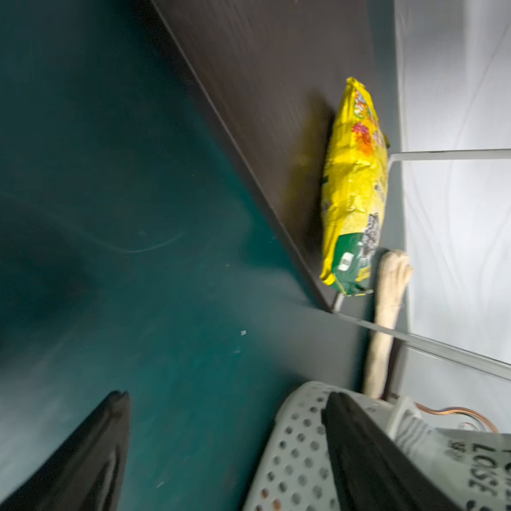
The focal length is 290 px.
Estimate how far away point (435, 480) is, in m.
0.195
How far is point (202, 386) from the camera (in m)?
0.169
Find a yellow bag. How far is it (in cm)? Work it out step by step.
Pixel: (354, 185)
Edges: (341, 292), (366, 91)
Span in the image = sqrt((366 - 341)**2 + (292 - 91)**2) = 203 px
Physical span ~ 14.6 cm
Depth = focal length * physical span / span in the image = 290 * 14.6 / 203 = 20.9 cm
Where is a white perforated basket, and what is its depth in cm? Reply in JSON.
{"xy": [291, 483], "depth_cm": 20.7}
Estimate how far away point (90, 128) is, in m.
0.104
